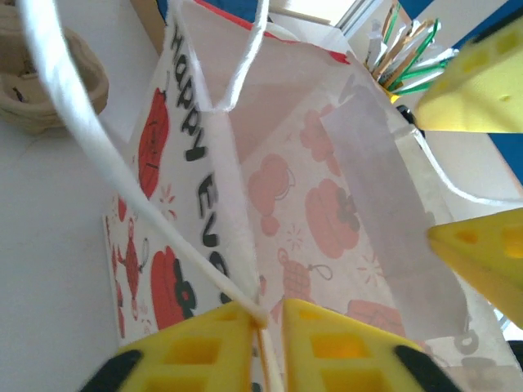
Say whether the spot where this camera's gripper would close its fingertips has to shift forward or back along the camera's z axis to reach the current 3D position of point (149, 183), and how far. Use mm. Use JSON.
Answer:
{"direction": "forward", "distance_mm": 76}

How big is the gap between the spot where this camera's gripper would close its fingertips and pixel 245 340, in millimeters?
26

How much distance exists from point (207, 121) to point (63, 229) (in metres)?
0.267

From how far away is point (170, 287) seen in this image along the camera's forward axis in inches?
5.88

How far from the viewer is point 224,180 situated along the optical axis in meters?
0.106

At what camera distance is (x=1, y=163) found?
0.307 m

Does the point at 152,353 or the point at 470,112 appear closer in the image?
the point at 152,353

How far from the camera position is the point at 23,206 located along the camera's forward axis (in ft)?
0.985

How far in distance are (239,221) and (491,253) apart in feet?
0.240

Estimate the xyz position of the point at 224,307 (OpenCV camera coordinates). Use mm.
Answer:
(-10, 29, 85)

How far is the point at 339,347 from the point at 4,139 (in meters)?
0.379

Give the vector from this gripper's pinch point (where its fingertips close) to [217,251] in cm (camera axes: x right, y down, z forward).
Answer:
(-1.6, -1.7, 0.7)

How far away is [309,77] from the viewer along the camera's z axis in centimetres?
21.1

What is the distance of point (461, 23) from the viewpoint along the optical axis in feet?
2.174

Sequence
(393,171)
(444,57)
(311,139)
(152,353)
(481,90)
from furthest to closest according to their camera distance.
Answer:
(444,57), (311,139), (393,171), (481,90), (152,353)

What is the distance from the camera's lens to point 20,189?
305 mm

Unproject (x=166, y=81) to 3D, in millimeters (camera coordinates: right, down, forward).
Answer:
(-45, -53, 149)

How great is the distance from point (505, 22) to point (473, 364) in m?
0.161

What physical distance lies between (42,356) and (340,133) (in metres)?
0.294

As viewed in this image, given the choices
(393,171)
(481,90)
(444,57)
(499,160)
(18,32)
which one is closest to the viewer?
(481,90)

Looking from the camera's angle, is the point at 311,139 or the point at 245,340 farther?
the point at 311,139

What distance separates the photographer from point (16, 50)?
0.307 meters

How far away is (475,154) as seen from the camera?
26.69 inches

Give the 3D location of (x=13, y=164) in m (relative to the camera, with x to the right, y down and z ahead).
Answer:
(-0.243, -0.030, 0.311)

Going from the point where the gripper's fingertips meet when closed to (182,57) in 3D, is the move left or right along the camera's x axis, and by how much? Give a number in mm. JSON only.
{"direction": "left", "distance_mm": 34}

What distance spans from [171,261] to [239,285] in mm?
69

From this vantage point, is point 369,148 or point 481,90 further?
point 369,148
